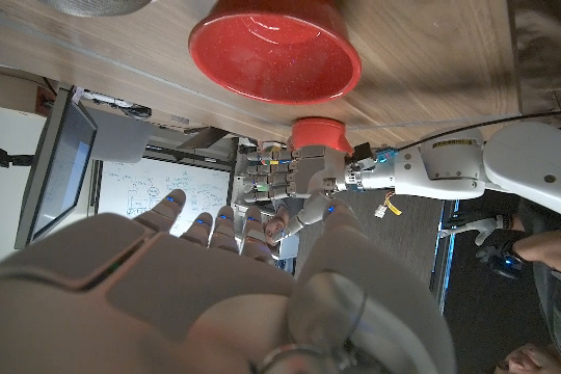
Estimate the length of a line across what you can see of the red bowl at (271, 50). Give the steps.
True span ≈ 14.6 cm
Edges: (190, 52), (356, 52)
Span in the image = 356 - 190 = 166 px
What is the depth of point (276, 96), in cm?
29.9
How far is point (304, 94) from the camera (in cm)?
28.8
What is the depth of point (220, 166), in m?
2.528
